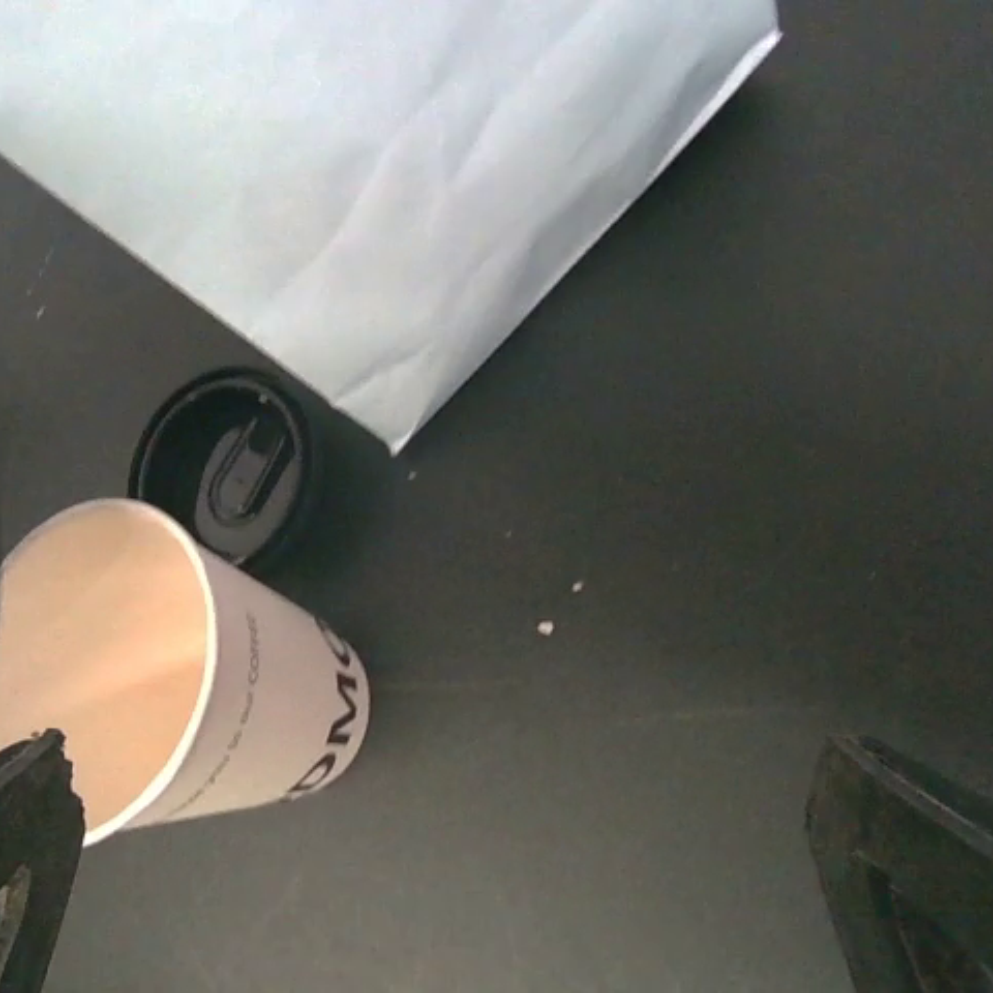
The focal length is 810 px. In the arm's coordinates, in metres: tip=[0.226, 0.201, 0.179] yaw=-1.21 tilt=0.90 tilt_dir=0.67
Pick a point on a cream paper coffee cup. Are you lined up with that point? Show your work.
Cream paper coffee cup: at (205, 698)
Where the gripper would land, going straight down: (643, 810)
Error right in the image ≈ -0.081 m
Error up in the image ≈ 0.022 m
Image right, in the arm's axes = (cos(yaw), sin(yaw)) = (cos(-1.21), sin(-1.21)) = (0.353, -0.936)
Image up, in the arm's axes = (-sin(yaw), cos(yaw)) = (0.936, 0.353)
Move = error right × image right + error up × image up = -0.081 × (0.353, -0.936) + 0.022 × (0.936, 0.353) = (-0.008, 0.084) m
Goal = tip + move = (0.226, 0.201) + (-0.008, 0.084) = (0.218, 0.285) m
Distance to move = √((-0.008)² + 0.084²) = 0.084 m
Lined up (within 0.02 m)? 0.084 ≥ 0.02, so no
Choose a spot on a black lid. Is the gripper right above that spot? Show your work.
Black lid: at (228, 454)
Where the gripper would land, going straight down: (643, 810)
Error right in the image ≈ -0.160 m
Error up in the image ≈ 0.144 m
Image right, in the arm's axes = (cos(yaw), sin(yaw)) = (cos(-1.21), sin(-1.21)) = (0.353, -0.936)
Image up, in the arm's axes = (-sin(yaw), cos(yaw)) = (0.936, 0.353)
Move = error right × image right + error up × image up = -0.160 × (0.353, -0.936) + 0.144 × (0.936, 0.353) = (0.078, 0.201) m
Goal = tip + move = (0.226, 0.201) + (0.078, 0.201) = (0.304, 0.402) m
Distance to move = √(0.078² + 0.201²) = 0.216 m
Lined up (within 0.02 m)? 0.216 ≥ 0.02, so no
